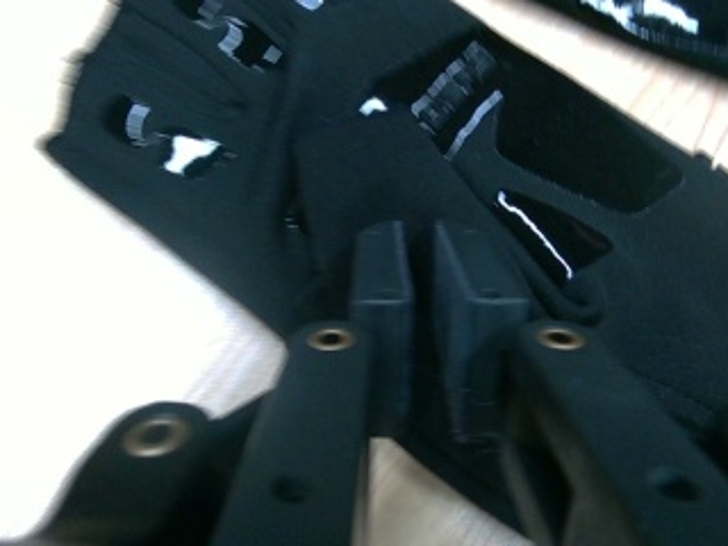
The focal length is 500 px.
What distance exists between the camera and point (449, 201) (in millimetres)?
116

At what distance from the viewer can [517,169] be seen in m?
0.122

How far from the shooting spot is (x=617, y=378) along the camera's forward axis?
2.36 inches

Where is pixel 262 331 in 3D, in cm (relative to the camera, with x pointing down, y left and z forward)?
(1.2, 2.1, 10.6)

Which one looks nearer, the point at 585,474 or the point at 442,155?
the point at 585,474

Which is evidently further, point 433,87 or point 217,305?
point 433,87

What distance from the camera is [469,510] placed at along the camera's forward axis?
3.79 inches

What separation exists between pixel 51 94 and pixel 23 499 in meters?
0.098

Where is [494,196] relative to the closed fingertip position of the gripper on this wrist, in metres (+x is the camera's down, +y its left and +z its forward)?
(-0.021, -0.017, 0.008)

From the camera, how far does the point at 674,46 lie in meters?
0.137

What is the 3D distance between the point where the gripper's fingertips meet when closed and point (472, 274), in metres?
0.028

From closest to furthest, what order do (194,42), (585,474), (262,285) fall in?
(585,474)
(262,285)
(194,42)

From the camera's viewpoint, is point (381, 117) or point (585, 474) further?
point (381, 117)

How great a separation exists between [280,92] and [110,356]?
0.074 metres

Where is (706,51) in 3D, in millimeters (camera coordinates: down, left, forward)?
(-63, -98, 136)

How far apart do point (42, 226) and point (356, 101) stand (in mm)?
82

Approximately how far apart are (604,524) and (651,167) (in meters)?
0.105

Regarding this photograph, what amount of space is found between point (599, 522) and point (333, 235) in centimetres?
7.5

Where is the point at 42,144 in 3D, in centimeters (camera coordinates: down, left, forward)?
(-3.2, 8.0, 12.6)

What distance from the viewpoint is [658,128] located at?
0.427 feet

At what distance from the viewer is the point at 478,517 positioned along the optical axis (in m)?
0.096

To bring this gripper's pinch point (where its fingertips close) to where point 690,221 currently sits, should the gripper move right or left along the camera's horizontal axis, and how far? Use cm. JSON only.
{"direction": "right", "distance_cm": 6.5}

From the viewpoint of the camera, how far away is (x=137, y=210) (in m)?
0.111

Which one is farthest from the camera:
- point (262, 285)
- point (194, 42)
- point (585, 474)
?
point (194, 42)

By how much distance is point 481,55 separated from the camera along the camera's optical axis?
13.3 cm

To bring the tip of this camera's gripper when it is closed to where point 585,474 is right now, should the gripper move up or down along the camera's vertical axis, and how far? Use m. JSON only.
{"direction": "down", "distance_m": 0.019}

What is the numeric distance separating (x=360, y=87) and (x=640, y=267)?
0.081 meters
